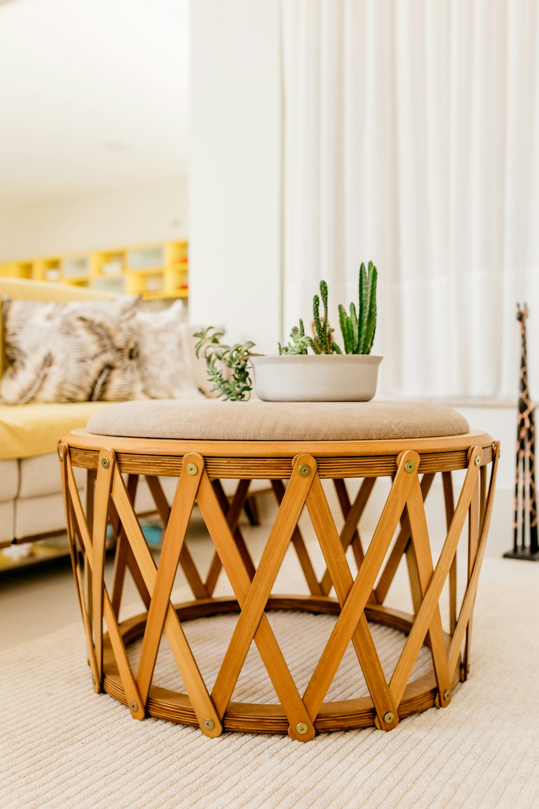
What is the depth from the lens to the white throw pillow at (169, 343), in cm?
252.9
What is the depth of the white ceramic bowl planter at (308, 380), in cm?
108.4
